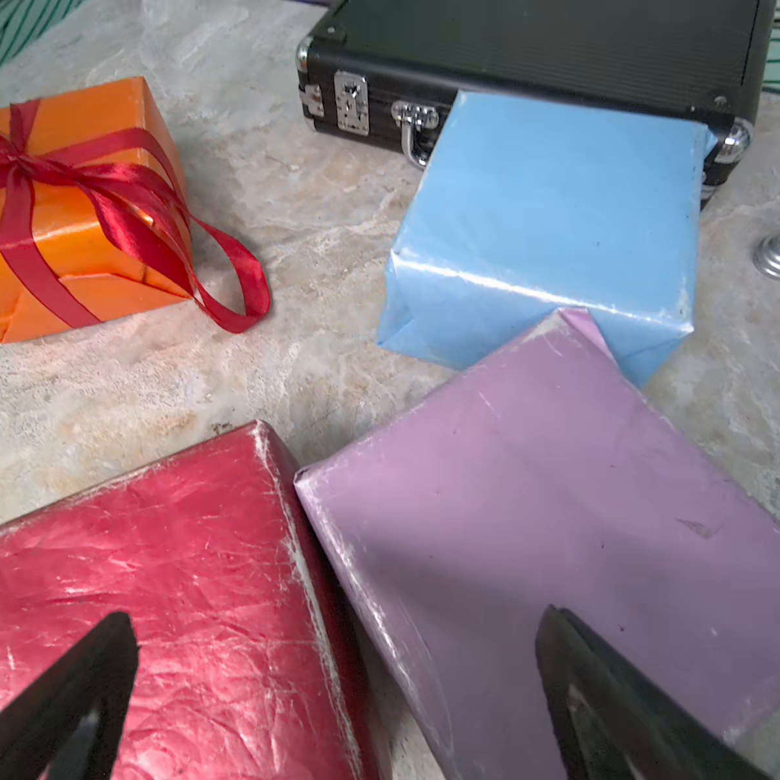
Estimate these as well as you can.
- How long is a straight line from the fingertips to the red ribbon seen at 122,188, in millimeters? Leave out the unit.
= 248
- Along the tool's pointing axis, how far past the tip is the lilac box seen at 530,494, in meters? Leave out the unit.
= 0.06
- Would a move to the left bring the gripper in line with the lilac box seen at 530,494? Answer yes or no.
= no
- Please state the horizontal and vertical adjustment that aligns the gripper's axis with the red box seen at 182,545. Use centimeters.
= 6 left, 4 down
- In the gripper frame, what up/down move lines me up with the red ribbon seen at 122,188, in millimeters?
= 71 up
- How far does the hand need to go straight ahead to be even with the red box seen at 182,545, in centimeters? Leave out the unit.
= 6
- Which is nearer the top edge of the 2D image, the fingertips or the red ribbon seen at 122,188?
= the red ribbon seen at 122,188
